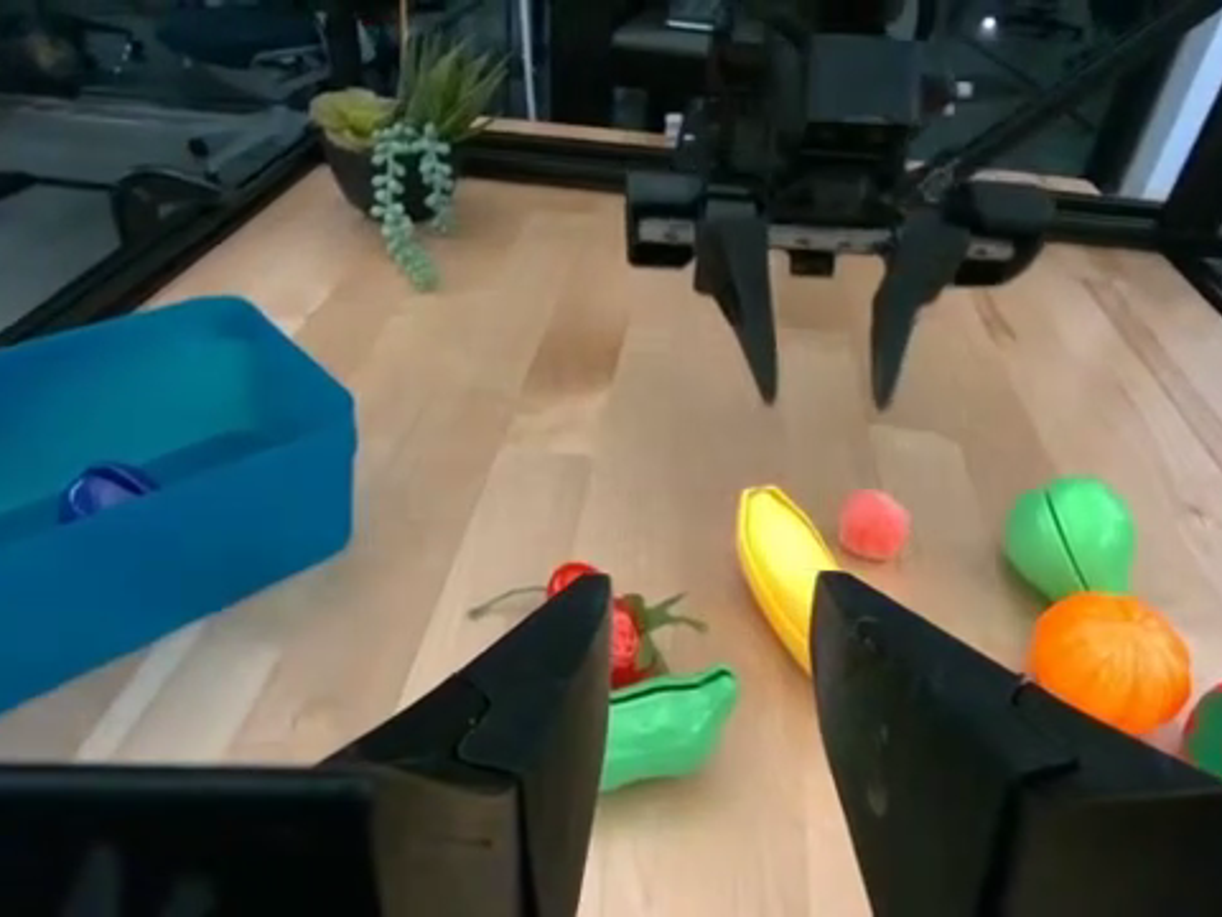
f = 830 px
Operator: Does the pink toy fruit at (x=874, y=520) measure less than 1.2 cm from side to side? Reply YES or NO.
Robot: NO
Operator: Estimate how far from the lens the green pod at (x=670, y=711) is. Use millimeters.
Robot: It's about 252 mm away.
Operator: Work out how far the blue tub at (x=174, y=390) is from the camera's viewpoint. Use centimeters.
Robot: That's 37.2 cm.
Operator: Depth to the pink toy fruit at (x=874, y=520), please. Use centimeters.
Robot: Depth: 34.7 cm.
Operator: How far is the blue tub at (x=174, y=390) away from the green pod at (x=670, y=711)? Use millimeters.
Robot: About 274 mm.
